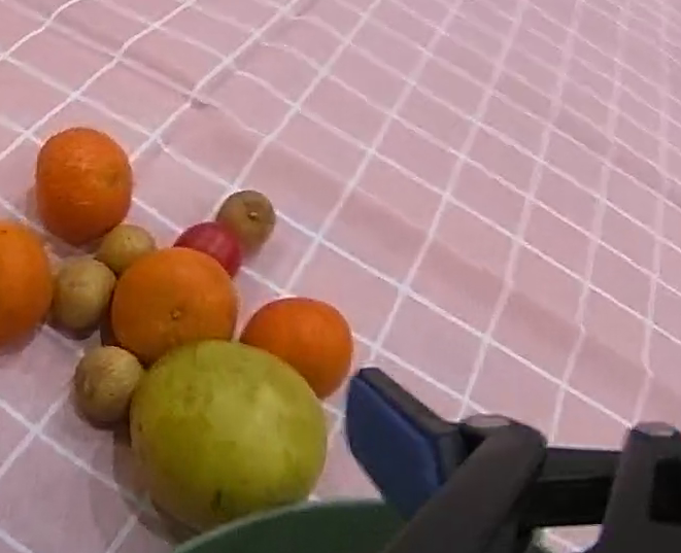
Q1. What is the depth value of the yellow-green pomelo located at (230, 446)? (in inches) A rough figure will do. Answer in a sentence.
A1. Measured from the camera, the yellow-green pomelo located at (230, 446) is 9 inches away.

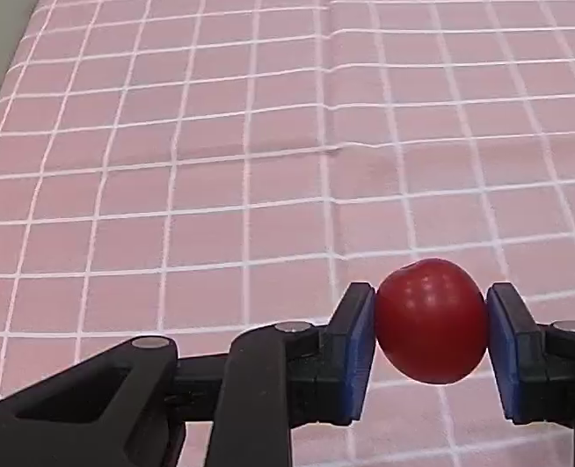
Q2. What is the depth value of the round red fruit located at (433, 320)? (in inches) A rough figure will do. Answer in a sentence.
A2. Measured from the camera, the round red fruit located at (433, 320) is 5 inches away.

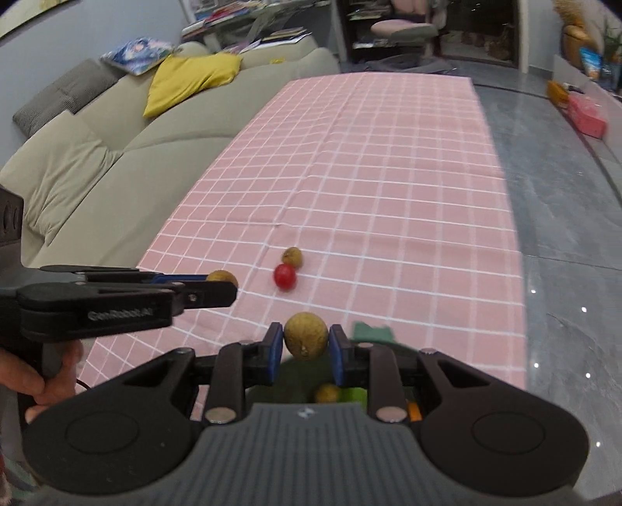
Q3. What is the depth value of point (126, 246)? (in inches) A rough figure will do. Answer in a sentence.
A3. Measured from the camera, point (126, 246) is 20 inches away.

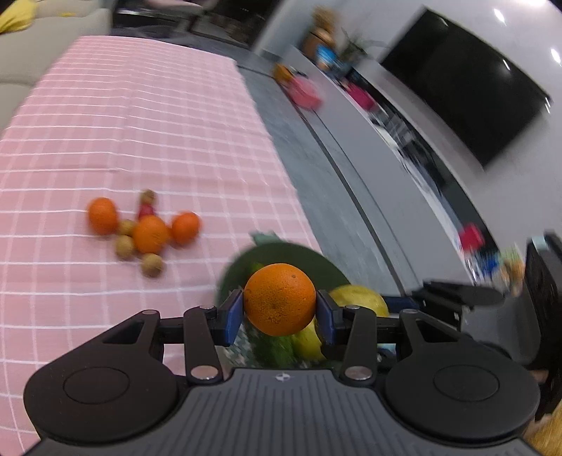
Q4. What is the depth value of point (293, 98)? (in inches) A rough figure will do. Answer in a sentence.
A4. Measured from the camera, point (293, 98) is 77 inches away.

